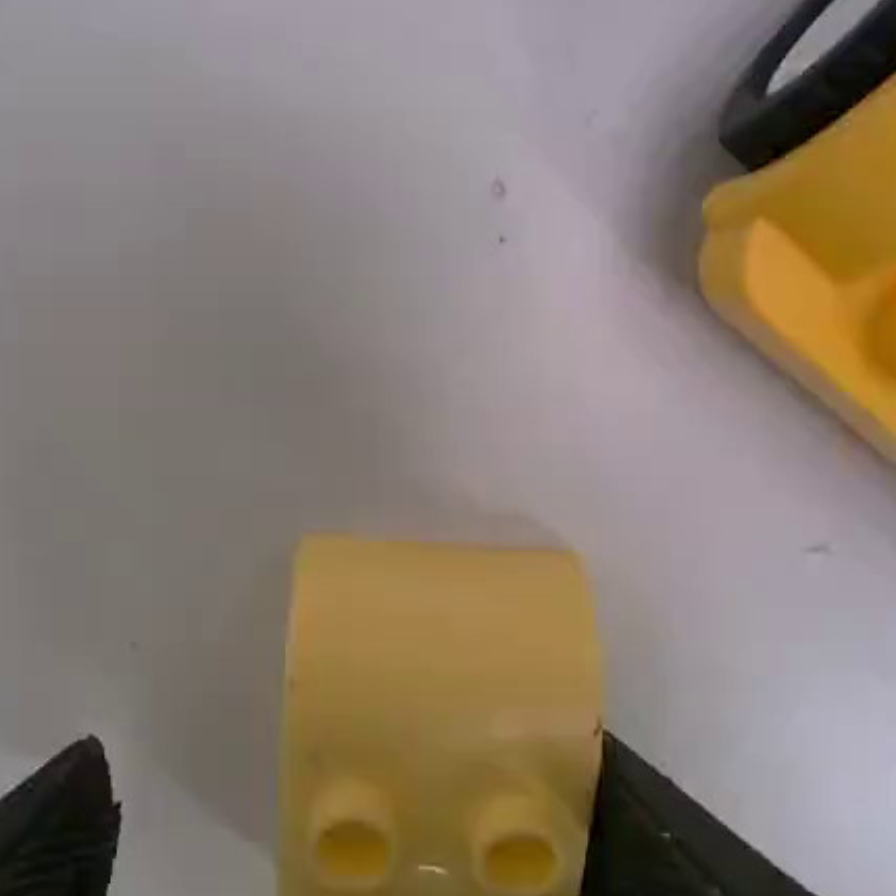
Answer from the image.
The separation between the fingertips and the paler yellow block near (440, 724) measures 1.1 in.
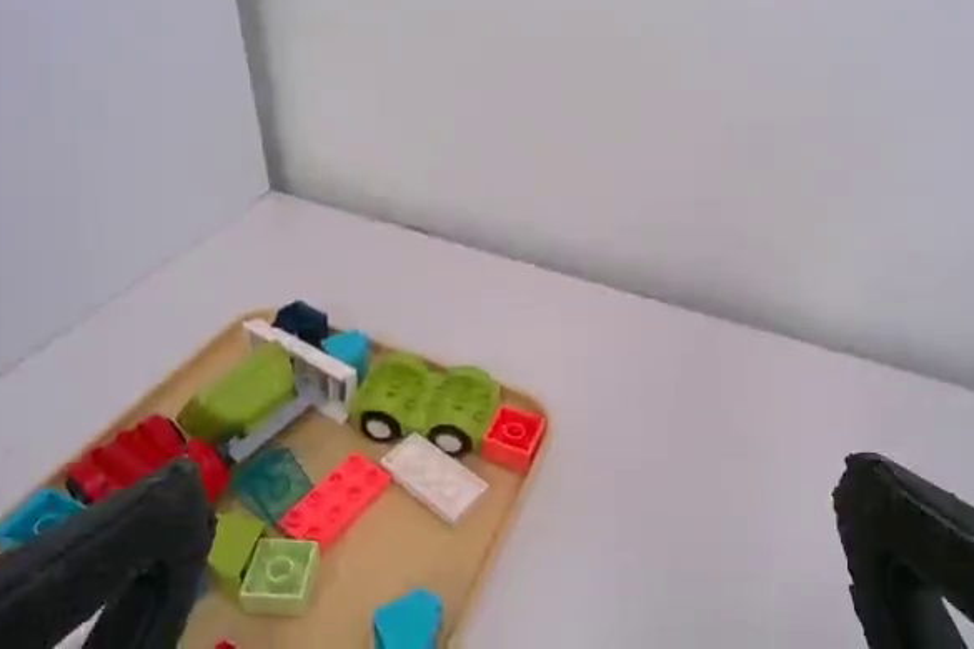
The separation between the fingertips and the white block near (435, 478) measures 13.1 in.
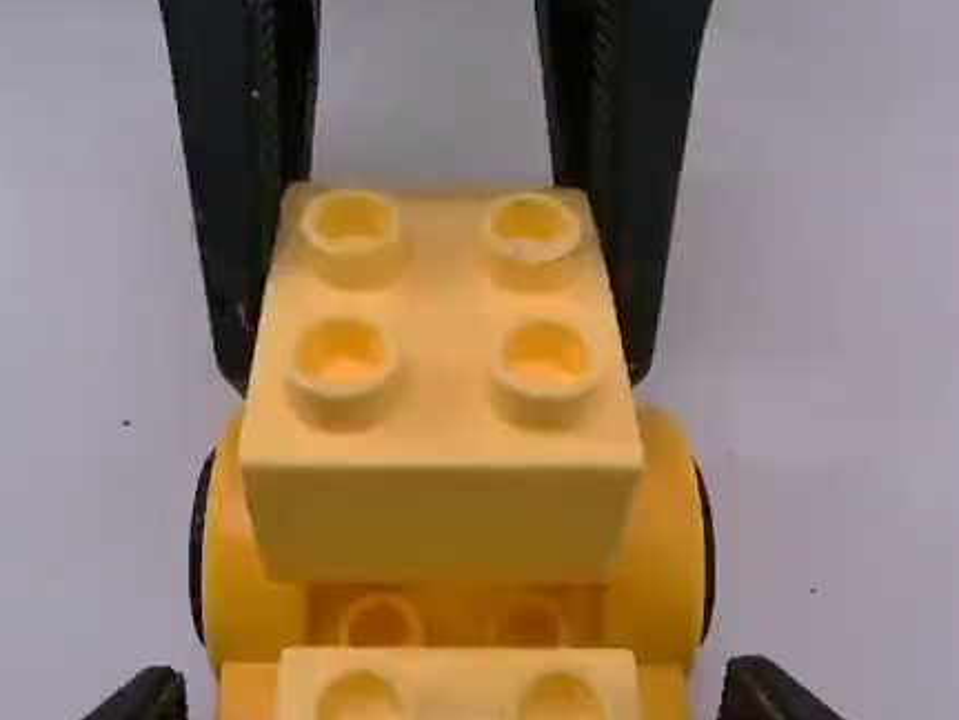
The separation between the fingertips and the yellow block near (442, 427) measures 1.6 in.
